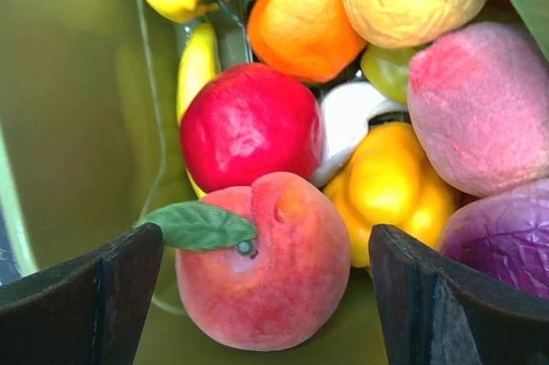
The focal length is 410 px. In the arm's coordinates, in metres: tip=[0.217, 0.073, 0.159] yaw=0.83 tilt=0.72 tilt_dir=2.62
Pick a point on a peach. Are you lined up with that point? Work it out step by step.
Peach: at (261, 298)
Going straight down, the gripper lands at: (264, 232)
Gap right in the image ≈ 0.001 m
Gap up in the image ≈ -0.021 m
Image right, in the arm's axes = (cos(yaw), sin(yaw)) = (cos(0.83), sin(0.83)) = (0.675, 0.738)
Image up, in the arm's axes = (-sin(yaw), cos(yaw)) = (-0.738, 0.675)
Move = gap right × image right + gap up × image up = 0.001 × (0.675, 0.738) + (-0.021) × (-0.738, 0.675) = (0.016, -0.013) m
New position = tip + move = (0.217, 0.073) + (0.016, -0.013) = (0.233, 0.060) m
Distance to move = √(0.016² + (-0.013)²) = 0.021 m
Lined up (within 0.02 m)? 0.021 ≥ 0.02, so no
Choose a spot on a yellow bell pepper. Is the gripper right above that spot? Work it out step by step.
Yellow bell pepper: at (386, 189)
Going straight down, the gripper lands at: (264, 232)
Gap right in the image ≈ 0.047 m
Gap up in the image ≈ 0.011 m
Image right, in the arm's axes = (cos(yaw), sin(yaw)) = (cos(0.83), sin(0.83)) = (0.675, 0.738)
Image up, in the arm's axes = (-sin(yaw), cos(yaw)) = (-0.738, 0.675)
Move = gap right × image right + gap up × image up = 0.047 × (0.675, 0.738) + 0.011 × (-0.738, 0.675) = (0.024, 0.042) m
New position = tip + move = (0.217, 0.073) + (0.024, 0.042) = (0.241, 0.115) m
Distance to move = √(0.024² + 0.042²) = 0.048 m
Lined up (within 0.02 m)? 0.048 ≥ 0.02, so no
